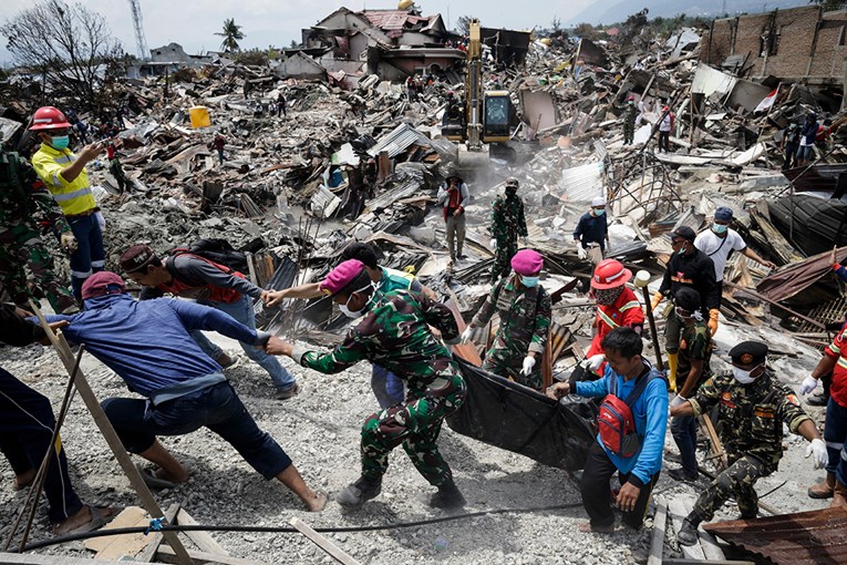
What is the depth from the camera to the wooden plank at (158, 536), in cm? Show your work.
Edges: (178, 503), (146, 561)
Physical size across the view ≈ 34.2 cm
Apparent size = √((178 − 146)² + (561 − 503)²) = 66 px
Focal length ≈ 510 px
Distance from the camera = focal length × physical size / apparent size = 510 × 34.2 / 66 = 264.3 cm
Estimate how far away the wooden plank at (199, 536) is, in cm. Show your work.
Edges: (180, 509), (225, 555)
Physical size across the view ≈ 34.3 cm
Apparent size = √((225 − 180)² + (555 − 509)²) = 64 px
Distance from the camera = focal length × physical size / apparent size = 510 × 34.3 / 64 = 273.3 cm
